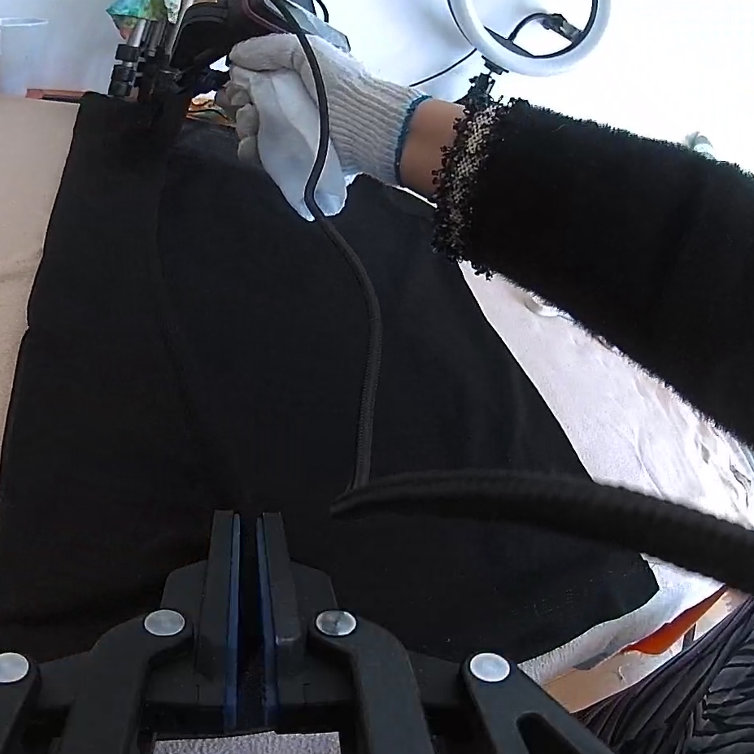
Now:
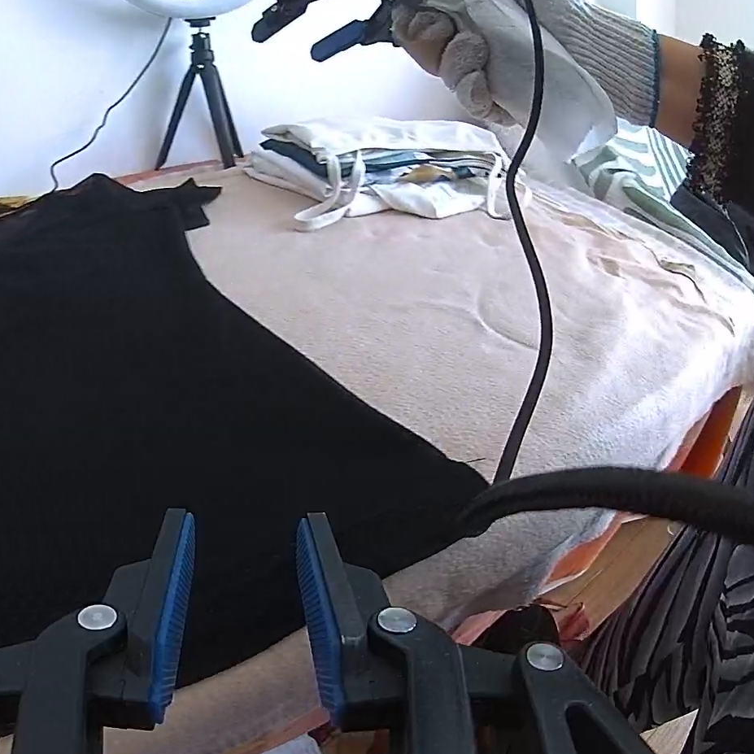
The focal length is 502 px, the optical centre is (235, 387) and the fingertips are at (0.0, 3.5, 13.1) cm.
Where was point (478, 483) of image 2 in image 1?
[653, 587]
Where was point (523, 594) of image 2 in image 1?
[594, 663]
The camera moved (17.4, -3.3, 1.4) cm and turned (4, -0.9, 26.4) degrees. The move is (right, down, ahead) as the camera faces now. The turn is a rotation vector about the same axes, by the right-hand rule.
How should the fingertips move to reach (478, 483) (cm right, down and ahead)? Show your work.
In image 1: (653, 587)
Lens distortion: too large to triangulate
Depth by eye ≈ 17.5 cm
Right of the camera ≈ 9.4 cm
Down from the camera ≈ 3.7 cm
From the fingertips = (right, down, depth) - fingertips = (9.4, 3.7, 17.5) - (0.0, 3.5, 13.1) = (9.4, 0.2, 4.4) cm
Between the fingers? no
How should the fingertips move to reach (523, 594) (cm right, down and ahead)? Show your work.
In image 1: (594, 663)
Lens distortion: too large to triangulate
Depth by eye ≈ 18.8 cm
Right of the camera ≈ 13.2 cm
Down from the camera ≈ 9.5 cm
From the fingertips = (right, down, depth) - fingertips = (13.2, 9.5, 18.8) - (0.0, 3.5, 13.1) = (13.2, 6.0, 5.7) cm
Between the fingers? no
